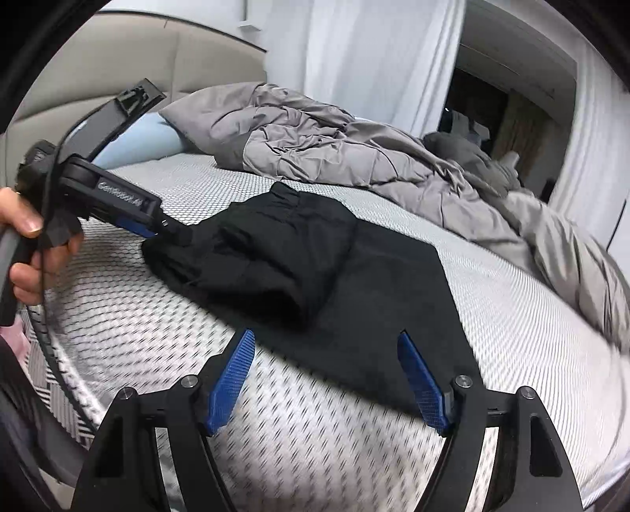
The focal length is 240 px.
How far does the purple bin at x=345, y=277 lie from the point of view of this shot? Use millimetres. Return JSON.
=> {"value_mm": null}
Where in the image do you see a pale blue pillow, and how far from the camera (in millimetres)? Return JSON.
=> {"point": [142, 138], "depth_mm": 532}
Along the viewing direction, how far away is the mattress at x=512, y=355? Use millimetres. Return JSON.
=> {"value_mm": 218}
